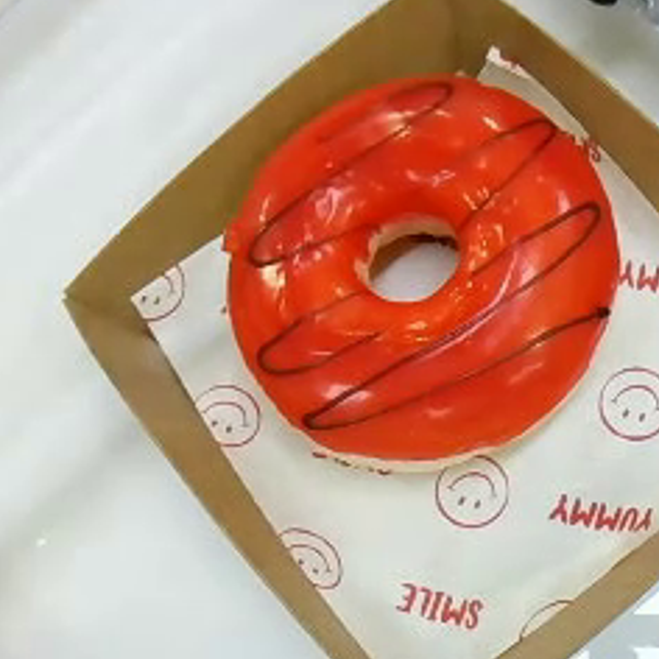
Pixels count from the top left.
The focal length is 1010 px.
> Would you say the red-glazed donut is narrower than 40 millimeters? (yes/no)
no
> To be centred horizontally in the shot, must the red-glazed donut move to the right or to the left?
left
